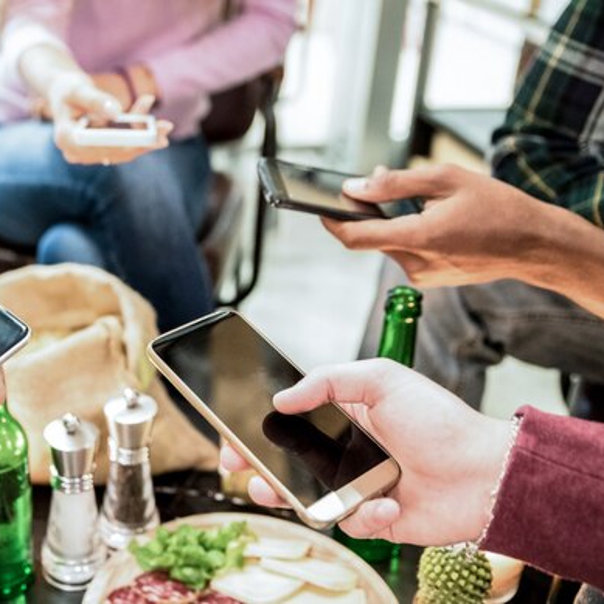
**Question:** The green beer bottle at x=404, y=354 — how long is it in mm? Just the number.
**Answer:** 193

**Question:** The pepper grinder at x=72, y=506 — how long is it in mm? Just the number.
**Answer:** 119

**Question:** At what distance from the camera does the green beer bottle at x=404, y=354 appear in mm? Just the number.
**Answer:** 1026

